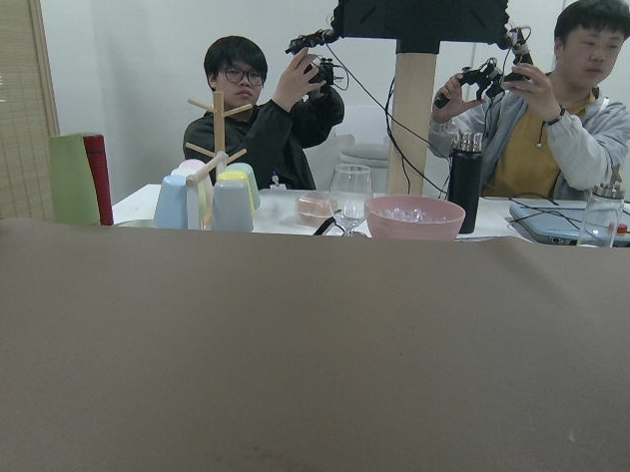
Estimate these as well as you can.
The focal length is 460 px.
the spot at (222, 361) camera depth ... 417 mm
farther one between the spot at (518, 273) and the spot at (170, 217) ... The spot at (170, 217)
more remote of the spot at (187, 236) and the spot at (30, 140) ... The spot at (30, 140)
distance camera to the spot at (74, 177) ... 752 mm
camera depth of the spot at (511, 32) ... 1226 mm
direct distance the spot at (170, 217)–the spot at (187, 236) ... 102 mm
